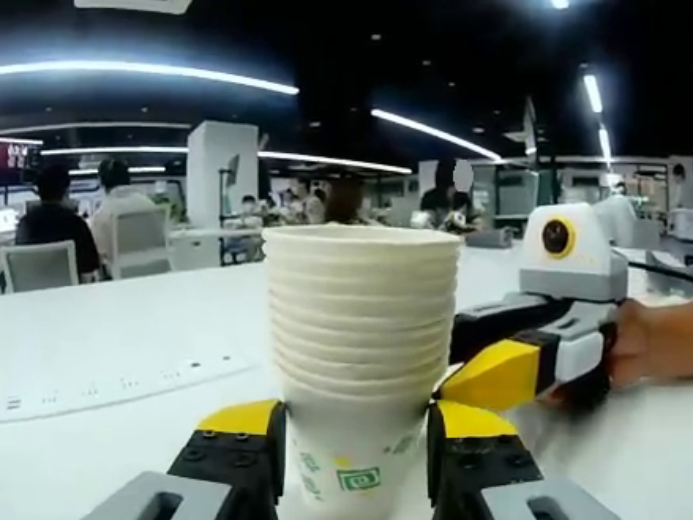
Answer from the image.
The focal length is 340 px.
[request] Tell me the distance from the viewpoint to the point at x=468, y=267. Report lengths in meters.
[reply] about 0.822 m
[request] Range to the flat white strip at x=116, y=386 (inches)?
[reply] about 9.3 in
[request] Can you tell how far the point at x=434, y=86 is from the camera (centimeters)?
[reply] about 380.2 cm
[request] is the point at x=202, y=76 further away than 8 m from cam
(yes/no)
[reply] no
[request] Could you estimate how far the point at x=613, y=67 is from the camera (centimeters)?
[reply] about 238.4 cm
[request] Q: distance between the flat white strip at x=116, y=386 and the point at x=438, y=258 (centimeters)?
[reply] about 29.9 cm
